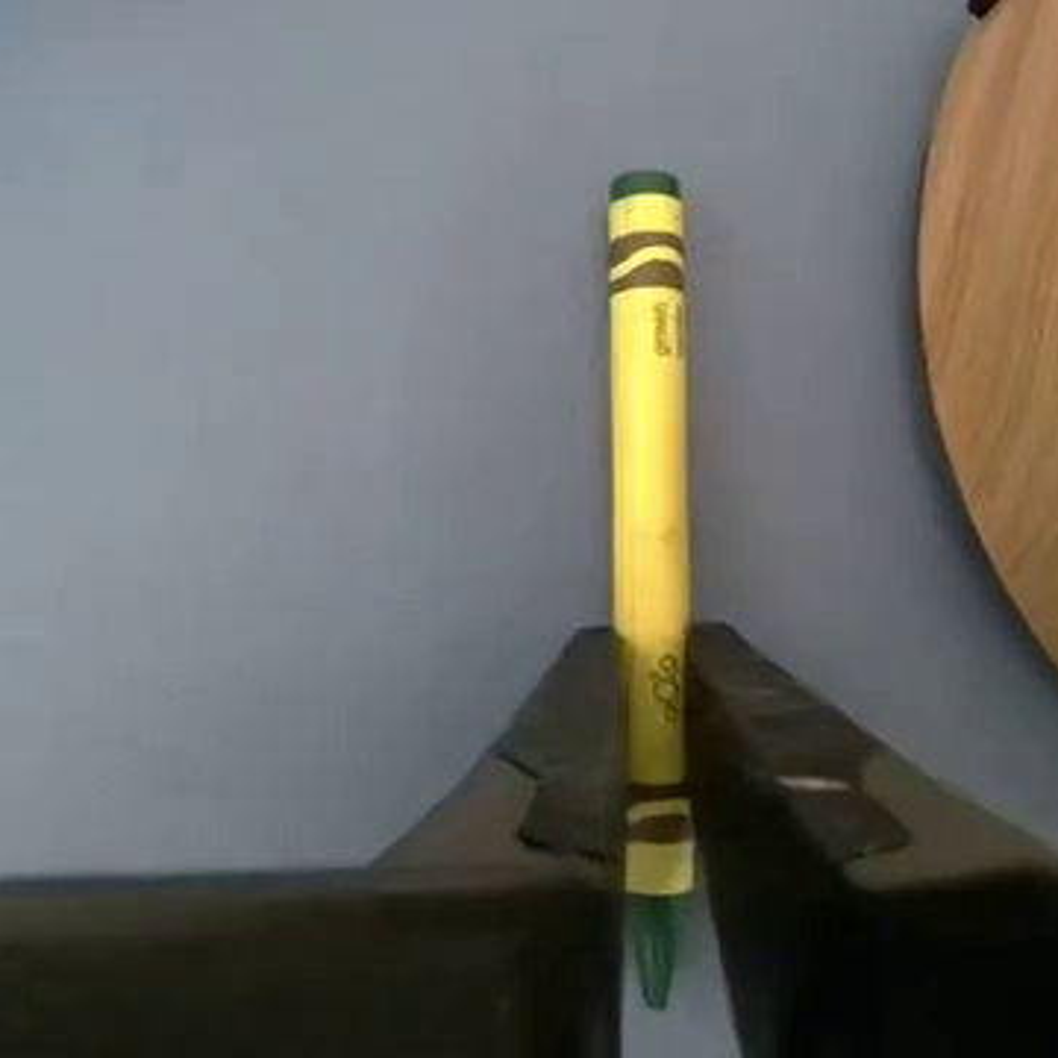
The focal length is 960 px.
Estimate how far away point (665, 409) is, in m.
0.093
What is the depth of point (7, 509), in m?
0.098
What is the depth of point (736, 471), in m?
0.106
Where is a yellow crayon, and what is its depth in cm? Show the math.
Position in the image: (642, 210)
Edges: (643, 171), (656, 894)
Size in the image = sqrt((656 - 643)^2 + (894 - 171)^2) = 723 px
Real size ≈ 7.0 cm
Distance from the camera = focal length * real size / size in the image = 960 * 7.0 / 723 = 9.3 cm
